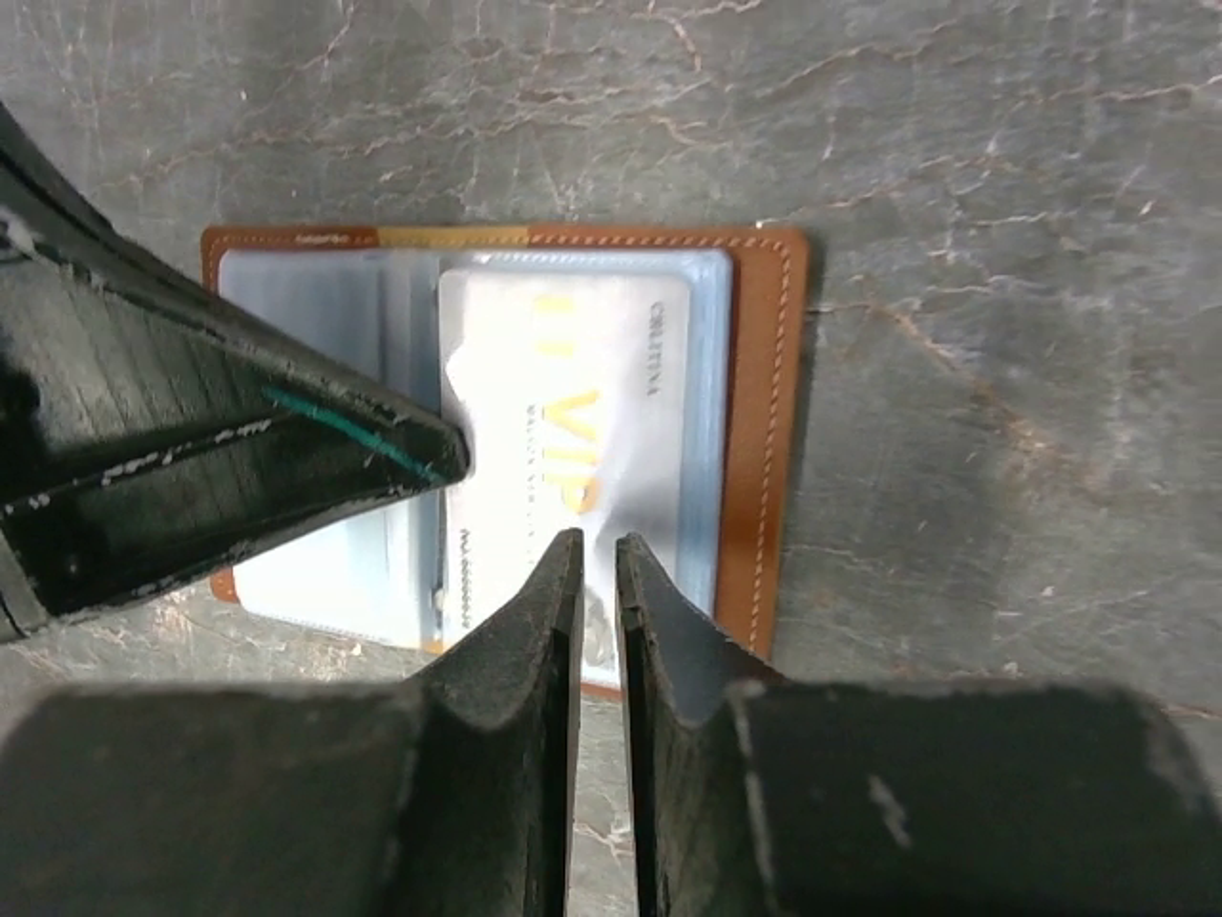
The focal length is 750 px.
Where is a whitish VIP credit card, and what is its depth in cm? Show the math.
Position in the image: (562, 363)
Endpoints: (474, 471), (678, 481)
Span in pixels = √((678 − 474)² + (481 − 471)²) = 204 px
Physical span ≈ 4.5 cm
Distance = focal length × physical span / span in pixels = 750 × 4.5 / 204 = 16.5 cm
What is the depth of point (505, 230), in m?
0.162
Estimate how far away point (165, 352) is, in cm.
13.3
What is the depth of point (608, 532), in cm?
15.8
